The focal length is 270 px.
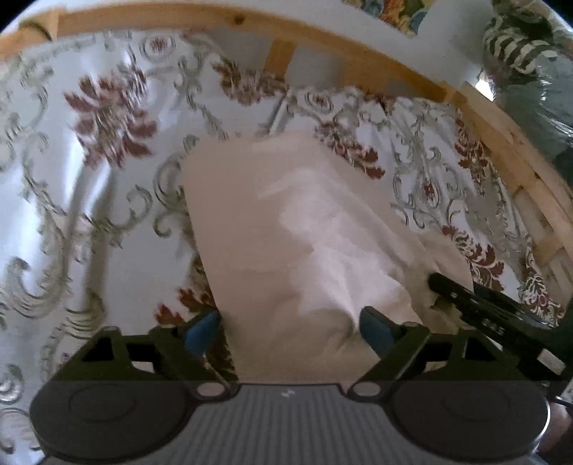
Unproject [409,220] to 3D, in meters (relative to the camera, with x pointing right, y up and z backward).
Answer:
(0.200, 0.046, -0.407)

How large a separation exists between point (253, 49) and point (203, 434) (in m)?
0.589

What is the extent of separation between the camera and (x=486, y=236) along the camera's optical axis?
0.420 meters

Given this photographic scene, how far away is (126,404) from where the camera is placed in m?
0.046

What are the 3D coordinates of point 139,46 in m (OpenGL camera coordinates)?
(-0.233, 0.314, -0.273)

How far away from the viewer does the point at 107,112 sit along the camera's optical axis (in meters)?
0.228

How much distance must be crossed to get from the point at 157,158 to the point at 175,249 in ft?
0.422

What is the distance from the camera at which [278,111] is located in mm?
417

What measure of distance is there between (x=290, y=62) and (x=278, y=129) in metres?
0.227

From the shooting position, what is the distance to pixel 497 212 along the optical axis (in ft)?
1.618

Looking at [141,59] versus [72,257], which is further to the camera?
[141,59]

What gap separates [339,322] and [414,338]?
5.1 cm

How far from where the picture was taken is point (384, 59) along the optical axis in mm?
488

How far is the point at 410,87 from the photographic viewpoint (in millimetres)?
559

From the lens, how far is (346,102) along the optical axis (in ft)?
1.636

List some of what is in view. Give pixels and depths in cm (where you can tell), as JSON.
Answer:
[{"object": "beige garment", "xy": [287, 229]}, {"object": "bedspread", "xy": [90, 172], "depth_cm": 20.5}]

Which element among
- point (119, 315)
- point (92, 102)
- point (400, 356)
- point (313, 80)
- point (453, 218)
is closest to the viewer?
point (400, 356)

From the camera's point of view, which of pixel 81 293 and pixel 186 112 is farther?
pixel 186 112
